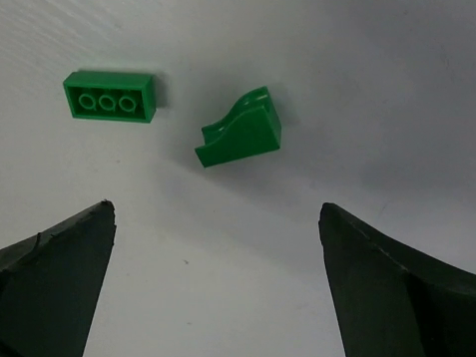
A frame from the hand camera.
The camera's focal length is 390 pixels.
For the quickest grab of the flat brick at pixel (109, 97), should the gripper parked at the left or right edge of the picture be used? Left
When pixel columns are numbered from the left, which object has the smaller column index, the sloped green lego at pixel (241, 130) or the flat brick at pixel (109, 97)? The flat brick
